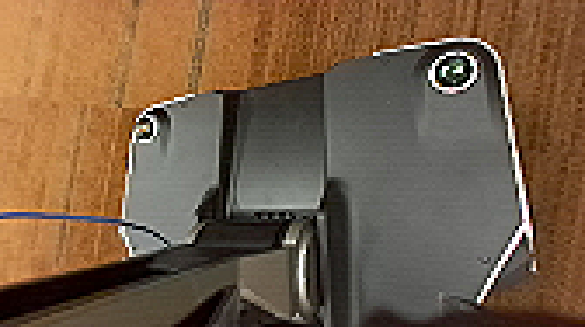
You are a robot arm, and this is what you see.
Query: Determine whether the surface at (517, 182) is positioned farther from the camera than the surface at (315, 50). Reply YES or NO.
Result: NO
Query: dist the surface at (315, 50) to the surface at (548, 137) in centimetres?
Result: approximately 51.3 centimeters
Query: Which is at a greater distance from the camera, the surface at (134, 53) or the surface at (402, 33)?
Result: the surface at (134, 53)
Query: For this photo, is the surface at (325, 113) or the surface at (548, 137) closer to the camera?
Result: the surface at (325, 113)
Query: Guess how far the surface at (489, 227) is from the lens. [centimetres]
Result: approximately 35.4 centimeters
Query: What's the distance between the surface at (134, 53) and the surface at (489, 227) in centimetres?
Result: approximately 112.3 centimeters
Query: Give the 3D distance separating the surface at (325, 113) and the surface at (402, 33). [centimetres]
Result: approximately 36.7 centimeters
